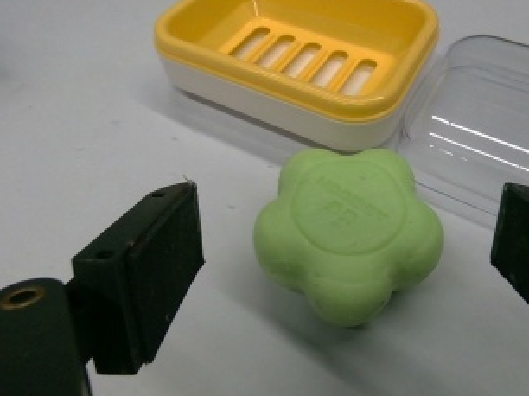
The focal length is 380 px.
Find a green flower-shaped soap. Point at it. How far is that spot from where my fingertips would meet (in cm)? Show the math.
Where the fingertips would meet: at (343, 210), depth: about 11.2 cm
Green flower-shaped soap: at (348, 232), depth: about 12.0 cm
Ahead = object depth - fingertip depth = 12.0 - 11.2 = 0.8 cm
Right of the fingertips: about 0.2 cm
Down from the fingertips: about 0.8 cm
Total distance = sqrt(ahead^2 + right^2 + down^2) = sqrt(0.8^2 + 0.2^2 + 0.8^2) = 1.1 cm
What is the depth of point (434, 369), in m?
0.129
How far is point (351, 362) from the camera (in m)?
0.130
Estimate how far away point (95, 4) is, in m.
0.262
